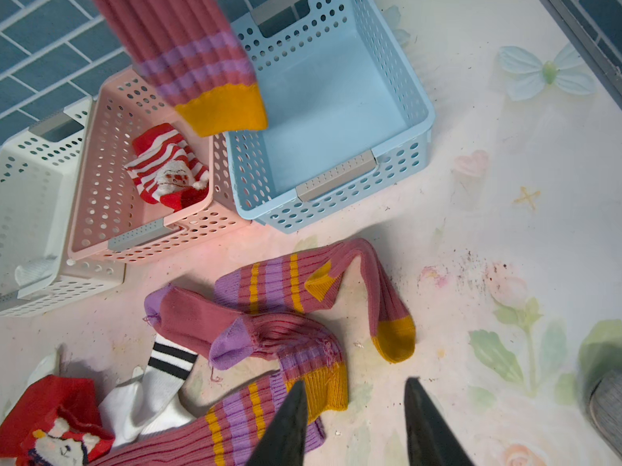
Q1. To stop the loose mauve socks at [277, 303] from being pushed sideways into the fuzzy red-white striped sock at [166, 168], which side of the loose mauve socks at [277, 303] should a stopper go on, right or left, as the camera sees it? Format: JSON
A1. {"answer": "left"}

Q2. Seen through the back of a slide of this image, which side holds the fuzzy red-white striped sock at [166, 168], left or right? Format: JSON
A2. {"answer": "right"}

